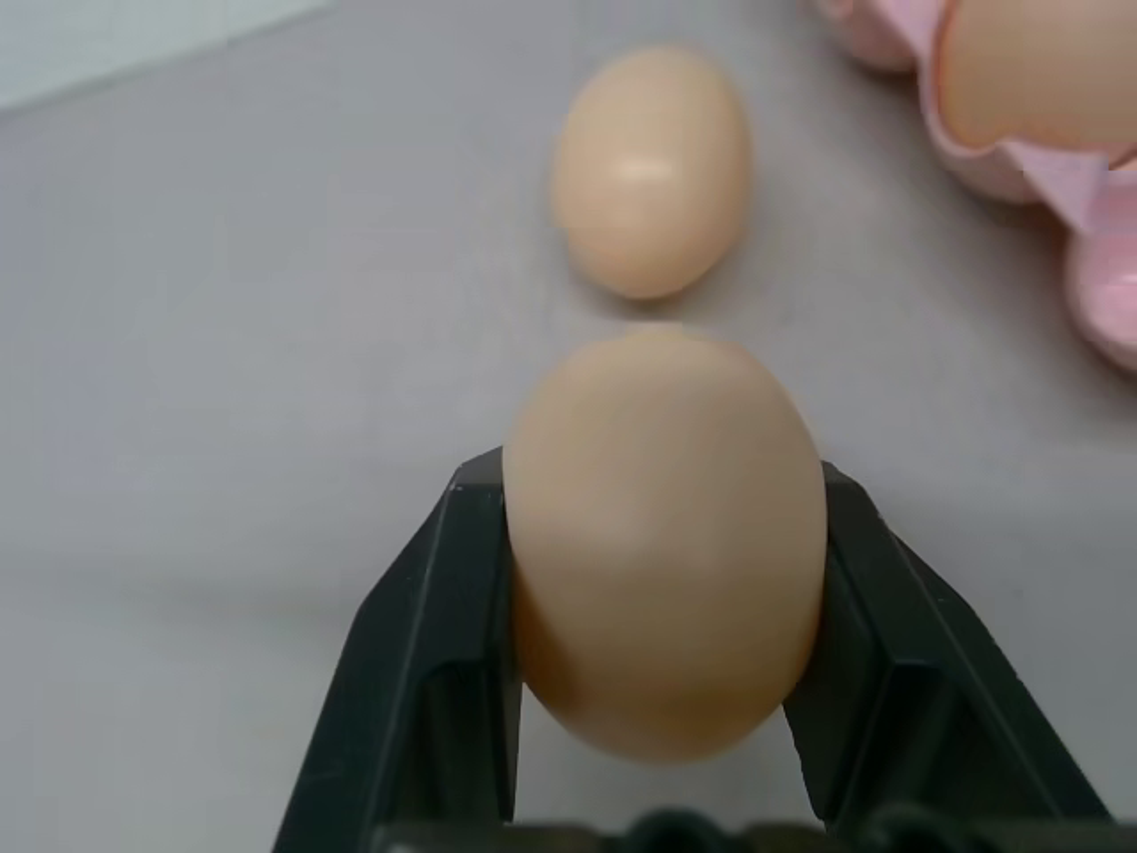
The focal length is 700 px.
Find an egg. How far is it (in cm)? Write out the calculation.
Location: (661, 470)
Endpoints: (514, 556), (824, 532)
Size in the image = sqrt((824 - 514)^2 + (556 - 532)^2) = 311 px
True size ≈ 3.1 cm
Depth = focal length * true size / size in the image = 700 * 3.1 / 311 = 7.0 cm
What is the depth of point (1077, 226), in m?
0.111
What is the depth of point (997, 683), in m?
0.061
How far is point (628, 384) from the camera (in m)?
0.071
